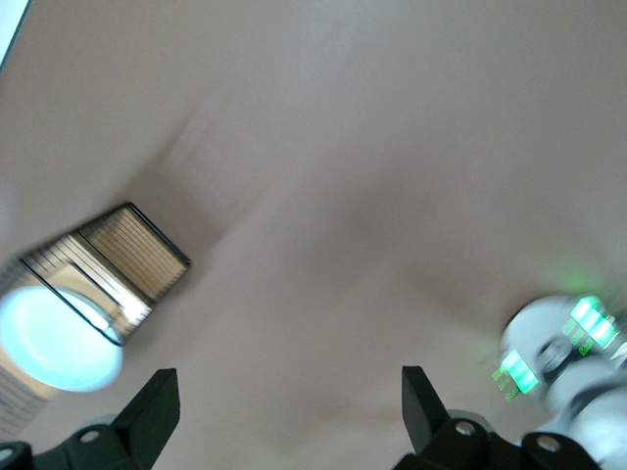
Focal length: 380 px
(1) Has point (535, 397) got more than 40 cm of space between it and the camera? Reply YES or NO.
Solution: YES
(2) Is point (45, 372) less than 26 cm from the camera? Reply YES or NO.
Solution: NO
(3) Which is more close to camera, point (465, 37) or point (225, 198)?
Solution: Point (465, 37)
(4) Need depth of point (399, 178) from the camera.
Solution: 61.5 cm
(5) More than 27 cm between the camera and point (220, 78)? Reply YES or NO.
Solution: YES
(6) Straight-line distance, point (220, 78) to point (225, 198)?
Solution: 19.1 cm
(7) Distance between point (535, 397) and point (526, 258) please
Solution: 31.5 cm
